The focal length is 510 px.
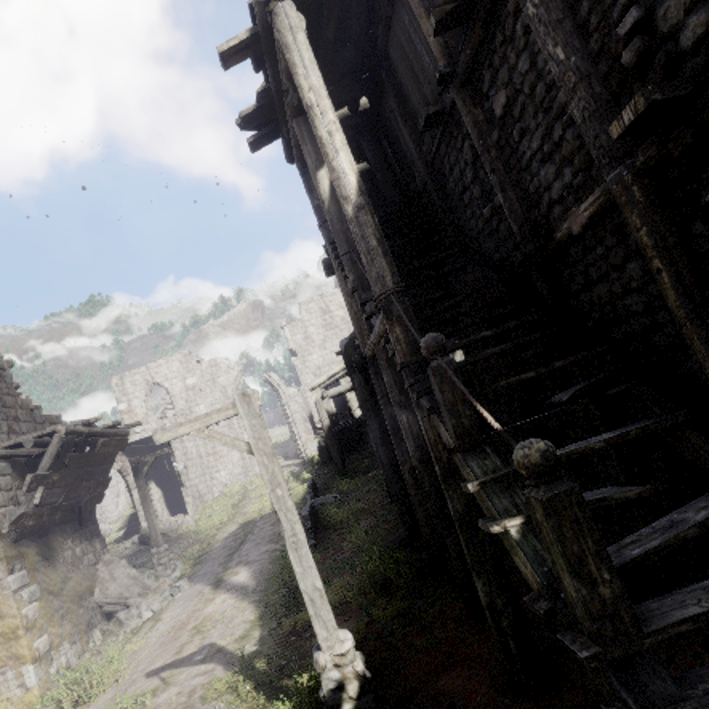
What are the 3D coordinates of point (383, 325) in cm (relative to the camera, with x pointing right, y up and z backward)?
(40, 43, -752)

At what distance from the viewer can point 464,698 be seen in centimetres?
696

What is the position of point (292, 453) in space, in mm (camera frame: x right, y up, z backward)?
(-5122, -7938, -41353)

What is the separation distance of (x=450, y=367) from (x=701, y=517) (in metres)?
2.43

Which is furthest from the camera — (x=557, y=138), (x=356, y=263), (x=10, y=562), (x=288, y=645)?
(x=10, y=562)

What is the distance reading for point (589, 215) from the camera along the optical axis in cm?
546

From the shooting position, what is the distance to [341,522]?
17849mm

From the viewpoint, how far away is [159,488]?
3500 cm

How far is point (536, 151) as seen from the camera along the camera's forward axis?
624 centimetres

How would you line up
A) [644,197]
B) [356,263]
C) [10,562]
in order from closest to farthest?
[644,197], [356,263], [10,562]

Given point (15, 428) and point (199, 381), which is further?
point (199, 381)

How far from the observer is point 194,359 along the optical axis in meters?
39.0

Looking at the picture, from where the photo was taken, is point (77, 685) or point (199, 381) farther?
point (199, 381)

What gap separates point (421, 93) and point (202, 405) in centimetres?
3152

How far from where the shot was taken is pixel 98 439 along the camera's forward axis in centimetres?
1642

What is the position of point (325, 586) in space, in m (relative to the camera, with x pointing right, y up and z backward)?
(-0.73, -5.63, -12.65)

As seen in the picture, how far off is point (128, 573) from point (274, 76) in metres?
16.5

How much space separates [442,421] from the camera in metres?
5.98

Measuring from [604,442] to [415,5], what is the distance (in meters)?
6.97

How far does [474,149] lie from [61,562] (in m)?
15.8

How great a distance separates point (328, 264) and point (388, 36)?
5446mm

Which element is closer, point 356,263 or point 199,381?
point 356,263

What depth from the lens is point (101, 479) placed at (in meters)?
17.6
